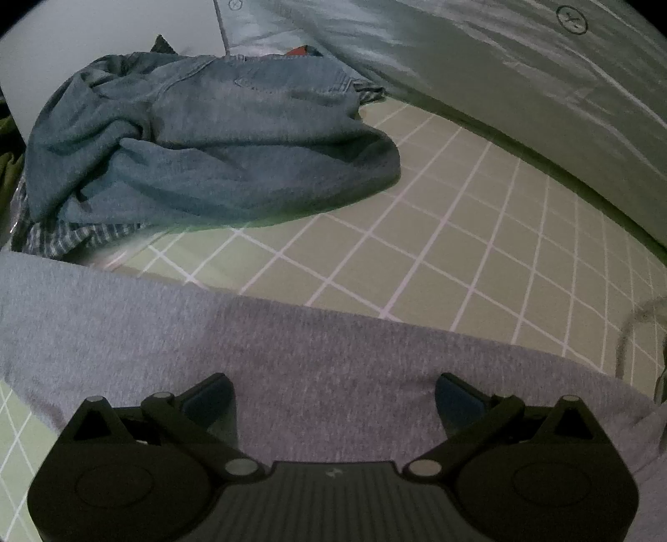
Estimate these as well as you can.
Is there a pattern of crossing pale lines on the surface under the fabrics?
Yes, the surface has a grid of pale lines on it.
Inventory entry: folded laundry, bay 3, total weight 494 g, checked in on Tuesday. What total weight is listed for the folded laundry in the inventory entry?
The listed total weight is 494 g.
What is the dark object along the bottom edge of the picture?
a two-fingered gripper
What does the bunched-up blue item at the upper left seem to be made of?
denim fabric
distance from camera to the point at column 79, row 237? Use centimetres.
The camera is 18.2 centimeters from the point at column 79, row 237.
What's the camera's distance to the green grid mat at column 479, row 233? Use centimetres.
Roughly 21.4 centimeters.
